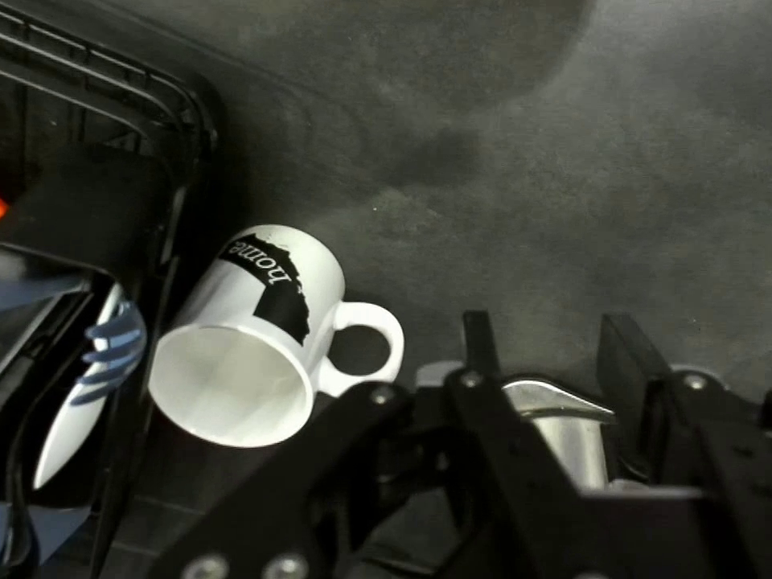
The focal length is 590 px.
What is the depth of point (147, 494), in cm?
50.9
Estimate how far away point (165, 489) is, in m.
0.506
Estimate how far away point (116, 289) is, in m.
0.227
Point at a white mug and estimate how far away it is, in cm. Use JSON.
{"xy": [240, 371], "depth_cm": 31.0}
